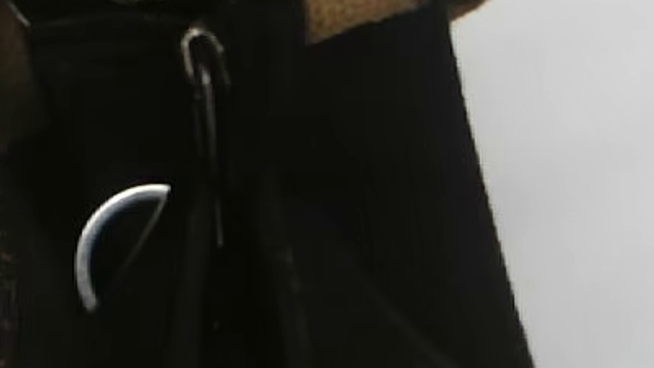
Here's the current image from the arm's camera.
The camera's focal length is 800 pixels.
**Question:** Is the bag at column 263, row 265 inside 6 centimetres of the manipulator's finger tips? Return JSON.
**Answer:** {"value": true}

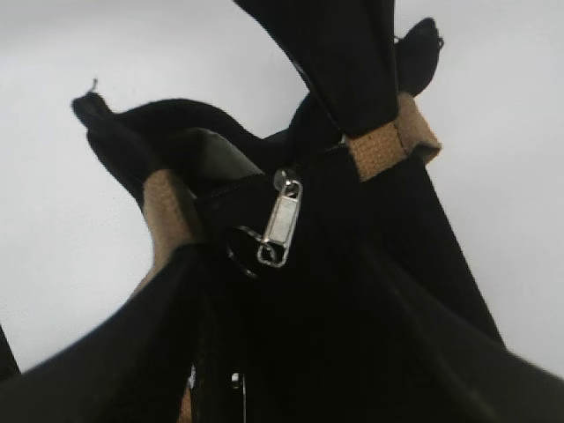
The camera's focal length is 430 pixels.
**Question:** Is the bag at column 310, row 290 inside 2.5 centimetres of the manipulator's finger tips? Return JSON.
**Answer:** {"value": true}

